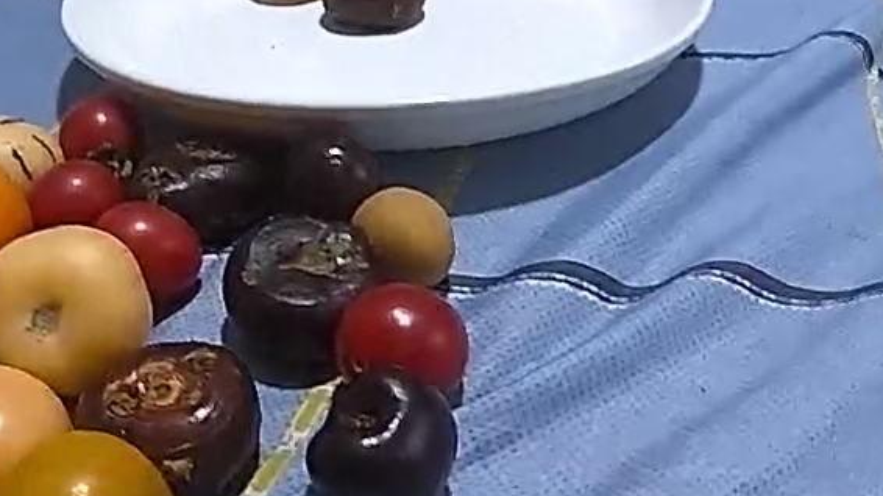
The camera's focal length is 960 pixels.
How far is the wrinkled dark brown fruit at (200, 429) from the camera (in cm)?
21.6
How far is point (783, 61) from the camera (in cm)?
35.3
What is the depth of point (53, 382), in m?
0.213
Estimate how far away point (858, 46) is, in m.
0.361
